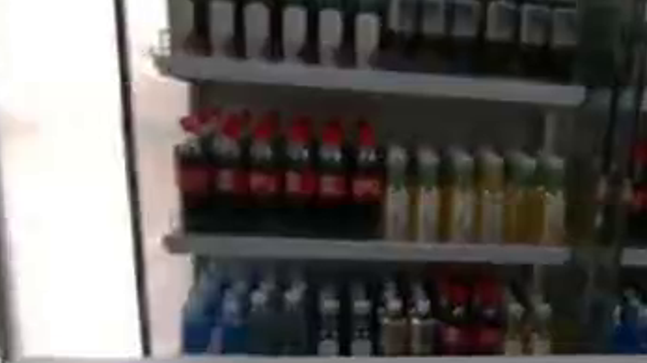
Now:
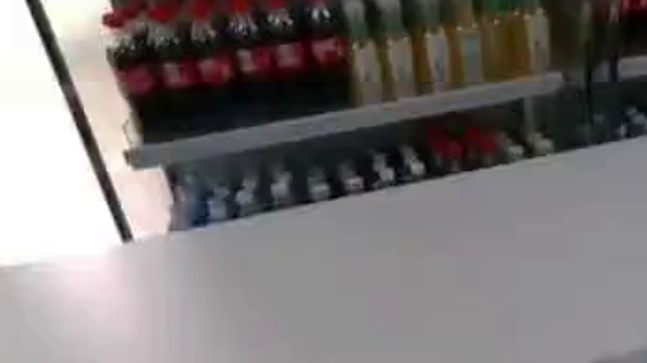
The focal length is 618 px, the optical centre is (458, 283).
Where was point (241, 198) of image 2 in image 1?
[255, 298]
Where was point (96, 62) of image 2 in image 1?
[160, 148]
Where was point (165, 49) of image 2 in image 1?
[224, 157]
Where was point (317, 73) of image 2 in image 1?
[352, 205]
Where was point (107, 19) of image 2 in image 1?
[183, 122]
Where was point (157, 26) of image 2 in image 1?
[223, 137]
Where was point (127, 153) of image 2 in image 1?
[166, 238]
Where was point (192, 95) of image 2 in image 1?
[238, 202]
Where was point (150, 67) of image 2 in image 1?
[207, 171]
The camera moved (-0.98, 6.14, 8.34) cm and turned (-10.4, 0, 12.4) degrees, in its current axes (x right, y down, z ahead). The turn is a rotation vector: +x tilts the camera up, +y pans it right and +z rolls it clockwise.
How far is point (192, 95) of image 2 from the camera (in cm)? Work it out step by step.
Match in image 1: (238, 202)
Lens distortion: small
Corrected for the turn = (238, 202) rotated by (10.4, 0, -12.4) degrees = (205, 137)
Disparity in y = 137 − 95 = 42 px
Pixels from centre = 137 − 283 = -146 px
Depth = (focal length × move down − pixels from centre × move ahead) / disparity = (618 × 6.14 − (-146) × 8.34) / 42 = (3794.52 − (-1217.64)) / 42 = 5012.16 / 42 = 119.3 cm
